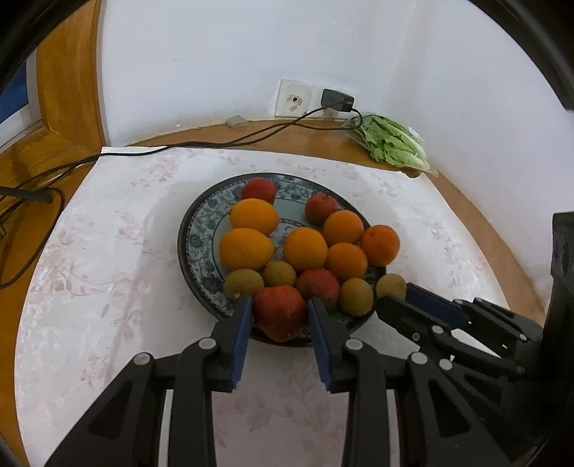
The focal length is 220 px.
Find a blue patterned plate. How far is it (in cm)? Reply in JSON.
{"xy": [201, 230], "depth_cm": 17.3}
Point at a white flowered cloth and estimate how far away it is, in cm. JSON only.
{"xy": [89, 269], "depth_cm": 13.3}
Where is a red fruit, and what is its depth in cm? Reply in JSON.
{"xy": [278, 312], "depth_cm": 11.2}
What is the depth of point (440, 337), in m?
0.083
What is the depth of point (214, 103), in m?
0.321
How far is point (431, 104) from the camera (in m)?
0.423
